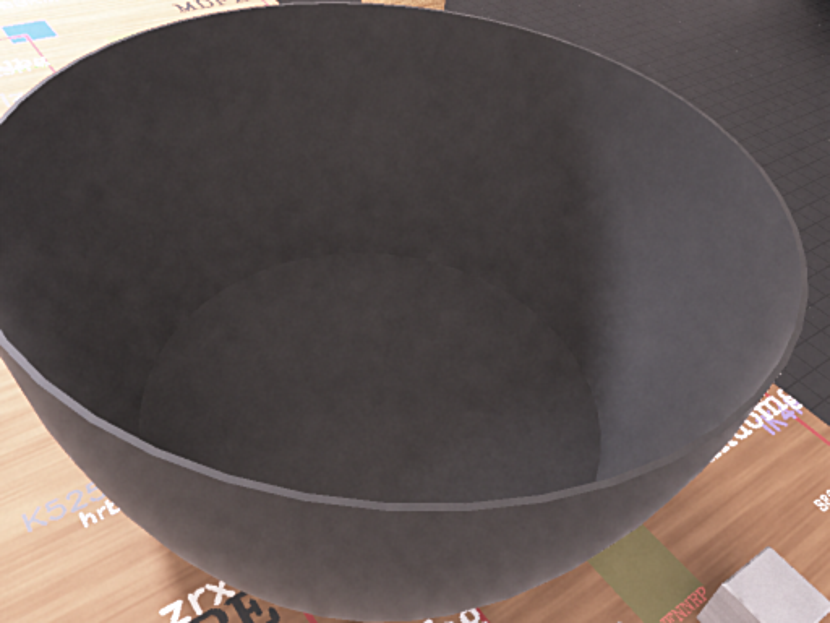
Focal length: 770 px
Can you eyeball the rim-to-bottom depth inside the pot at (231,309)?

11.2 cm.

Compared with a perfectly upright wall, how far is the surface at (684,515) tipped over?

90 degrees.

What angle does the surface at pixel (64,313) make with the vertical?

16 degrees.

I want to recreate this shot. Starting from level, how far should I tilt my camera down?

43 degrees.

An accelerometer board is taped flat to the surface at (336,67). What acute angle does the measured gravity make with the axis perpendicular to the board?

83 degrees.

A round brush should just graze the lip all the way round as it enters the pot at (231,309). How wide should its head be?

24.5 cm.

